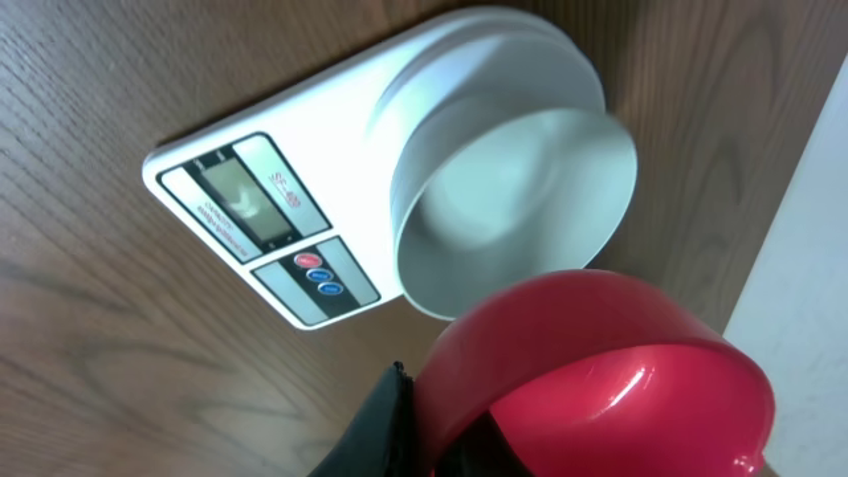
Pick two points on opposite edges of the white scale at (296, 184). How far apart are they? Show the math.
Actual size ≈ 21.6 cm
Edges: (235, 271), (602, 98)
Size in the image = √((602 − 235)² + (271 − 98)²) = 406 px
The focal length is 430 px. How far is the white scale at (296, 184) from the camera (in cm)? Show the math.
Depth = focal length × actual size / size in the image = 430 × 21.6 / 406 = 22.9 cm
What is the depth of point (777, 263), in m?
0.50
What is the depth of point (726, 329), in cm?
65.9
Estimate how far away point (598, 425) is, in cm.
11.9
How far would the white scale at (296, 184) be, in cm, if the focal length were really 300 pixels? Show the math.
Depth = focal length × actual size / size in the image = 300 × 21.6 / 406 = 16.0 cm
